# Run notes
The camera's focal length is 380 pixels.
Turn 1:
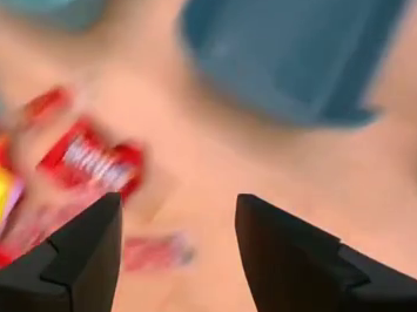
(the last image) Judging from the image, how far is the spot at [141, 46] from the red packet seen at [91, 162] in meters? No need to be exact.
0.11 m
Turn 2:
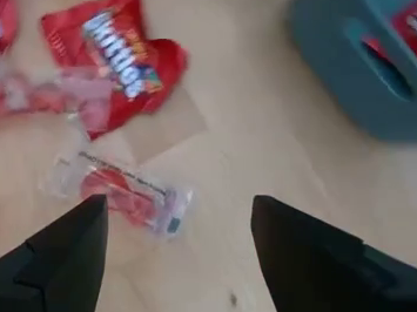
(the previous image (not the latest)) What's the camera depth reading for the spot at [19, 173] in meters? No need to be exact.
0.29 m
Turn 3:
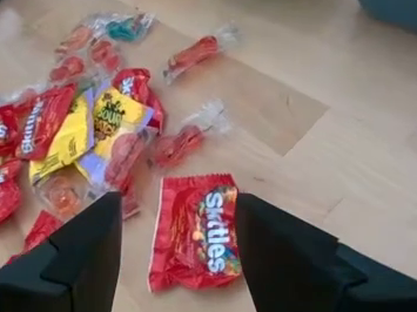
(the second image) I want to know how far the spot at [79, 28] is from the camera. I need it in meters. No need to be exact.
0.21 m
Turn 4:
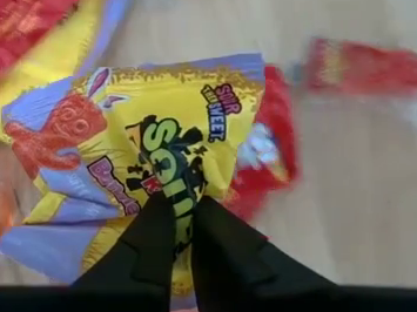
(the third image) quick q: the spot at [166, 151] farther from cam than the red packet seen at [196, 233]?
Yes
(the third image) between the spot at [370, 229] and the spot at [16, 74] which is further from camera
The spot at [16, 74]
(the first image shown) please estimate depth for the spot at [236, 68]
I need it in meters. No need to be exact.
0.33 m
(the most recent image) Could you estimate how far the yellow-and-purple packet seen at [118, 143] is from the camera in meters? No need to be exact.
0.10 m
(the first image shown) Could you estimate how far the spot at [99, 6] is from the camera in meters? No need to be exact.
0.30 m
